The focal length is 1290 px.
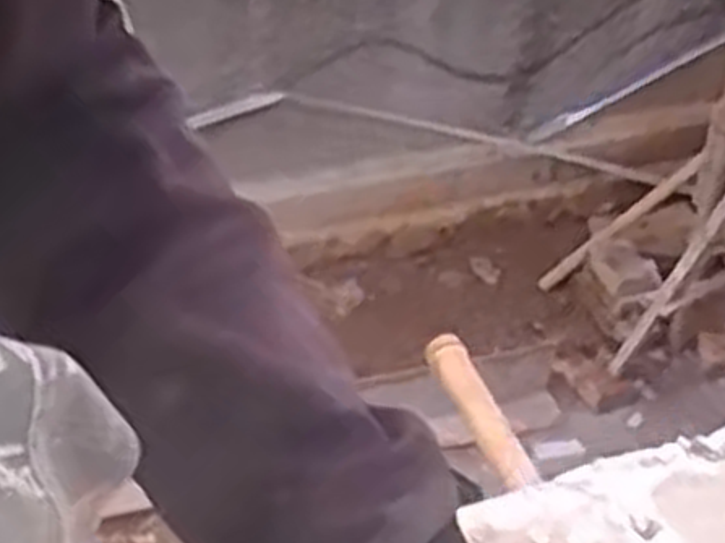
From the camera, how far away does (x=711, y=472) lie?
0.639 m

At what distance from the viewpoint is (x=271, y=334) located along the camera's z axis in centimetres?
39.8

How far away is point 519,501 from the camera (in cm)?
62.1

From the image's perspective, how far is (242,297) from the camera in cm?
39.6

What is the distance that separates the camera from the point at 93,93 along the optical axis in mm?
385

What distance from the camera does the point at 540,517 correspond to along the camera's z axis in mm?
617

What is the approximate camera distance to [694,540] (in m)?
0.611
